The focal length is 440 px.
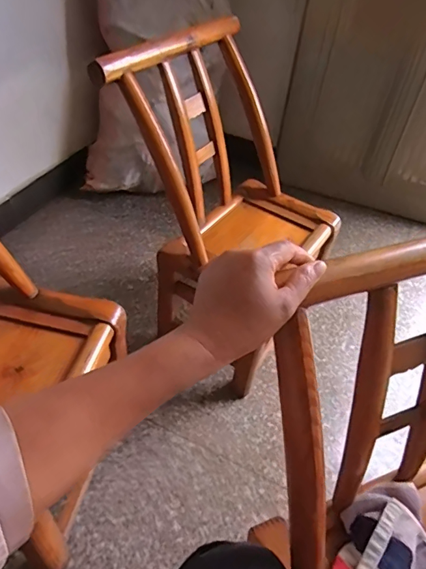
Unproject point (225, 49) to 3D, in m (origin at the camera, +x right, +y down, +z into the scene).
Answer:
(0.028, -0.509, 0.956)

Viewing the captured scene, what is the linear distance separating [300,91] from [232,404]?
3.662ft

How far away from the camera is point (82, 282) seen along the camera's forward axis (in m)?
1.311

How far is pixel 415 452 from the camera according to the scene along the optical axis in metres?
0.601

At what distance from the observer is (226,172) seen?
1.029 meters

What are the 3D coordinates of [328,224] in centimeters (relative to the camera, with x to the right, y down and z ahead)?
(27.9, -14.5, 106.0)

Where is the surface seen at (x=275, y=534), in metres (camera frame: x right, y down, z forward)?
(0.081, 0.321, 0.564)

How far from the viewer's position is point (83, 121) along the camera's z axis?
158.3cm

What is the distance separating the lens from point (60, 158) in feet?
5.040

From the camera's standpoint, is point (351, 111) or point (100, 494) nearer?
point (100, 494)

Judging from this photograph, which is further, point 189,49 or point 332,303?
point 332,303

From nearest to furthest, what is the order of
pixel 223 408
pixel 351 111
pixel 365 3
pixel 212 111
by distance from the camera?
pixel 212 111 < pixel 223 408 < pixel 365 3 < pixel 351 111

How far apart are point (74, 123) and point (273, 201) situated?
33.59 inches

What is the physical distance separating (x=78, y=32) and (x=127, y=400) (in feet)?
5.189

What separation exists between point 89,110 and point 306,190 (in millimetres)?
867

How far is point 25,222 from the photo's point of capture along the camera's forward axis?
1467mm

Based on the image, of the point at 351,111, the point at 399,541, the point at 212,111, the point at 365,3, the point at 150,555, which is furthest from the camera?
the point at 351,111

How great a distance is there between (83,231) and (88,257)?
13.8 centimetres

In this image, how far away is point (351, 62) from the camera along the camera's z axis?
140.4 centimetres

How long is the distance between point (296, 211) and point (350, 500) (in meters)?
0.687

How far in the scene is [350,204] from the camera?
1.724 m

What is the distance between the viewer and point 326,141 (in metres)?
1.583

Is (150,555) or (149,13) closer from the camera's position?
(150,555)
